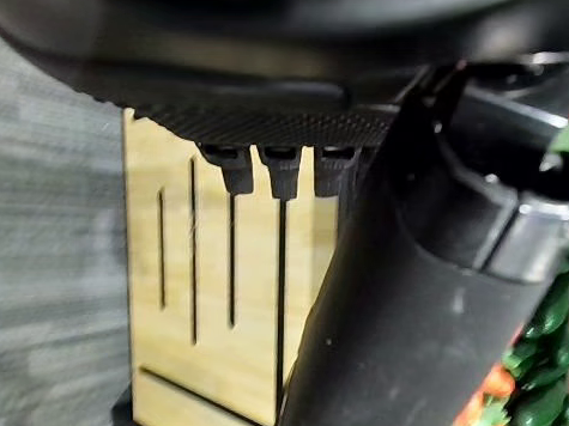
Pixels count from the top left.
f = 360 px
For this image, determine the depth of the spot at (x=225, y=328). 545mm
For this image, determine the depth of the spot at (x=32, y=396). 660mm
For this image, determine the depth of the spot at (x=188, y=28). 48mm
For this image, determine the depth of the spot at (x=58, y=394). 686mm
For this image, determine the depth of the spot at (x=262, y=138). 92mm
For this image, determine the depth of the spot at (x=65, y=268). 703mm
